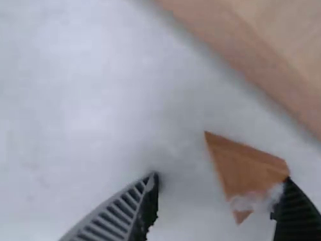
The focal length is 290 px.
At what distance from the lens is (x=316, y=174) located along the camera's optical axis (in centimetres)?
10.4

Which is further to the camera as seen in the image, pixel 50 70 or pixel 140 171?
pixel 140 171

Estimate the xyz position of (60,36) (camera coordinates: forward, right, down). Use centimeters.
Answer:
(7.8, -2.6, -2.2)

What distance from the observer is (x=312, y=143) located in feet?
0.312

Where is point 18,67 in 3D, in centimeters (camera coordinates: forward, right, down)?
(8.4, -4.0, -1.5)

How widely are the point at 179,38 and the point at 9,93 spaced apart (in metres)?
0.054

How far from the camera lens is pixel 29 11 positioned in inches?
2.95

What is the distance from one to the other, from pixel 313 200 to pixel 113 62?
93 millimetres

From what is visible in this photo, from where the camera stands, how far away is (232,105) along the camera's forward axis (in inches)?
3.46

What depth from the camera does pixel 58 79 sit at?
8.6cm

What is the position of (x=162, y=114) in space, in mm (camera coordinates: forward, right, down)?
(91, 1, -2)

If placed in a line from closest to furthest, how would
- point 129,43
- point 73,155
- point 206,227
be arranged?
1. point 129,43
2. point 73,155
3. point 206,227

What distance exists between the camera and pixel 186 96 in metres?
0.087

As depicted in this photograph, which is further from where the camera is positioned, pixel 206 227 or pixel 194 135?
pixel 206 227

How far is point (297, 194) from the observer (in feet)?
0.331

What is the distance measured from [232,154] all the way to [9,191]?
0.287ft

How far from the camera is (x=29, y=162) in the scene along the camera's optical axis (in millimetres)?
107

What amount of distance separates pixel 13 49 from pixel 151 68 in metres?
0.037

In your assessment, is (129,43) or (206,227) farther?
(206,227)

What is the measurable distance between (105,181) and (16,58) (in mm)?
53

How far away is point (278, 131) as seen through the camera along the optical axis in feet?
0.305

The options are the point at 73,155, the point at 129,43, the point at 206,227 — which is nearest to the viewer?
the point at 129,43
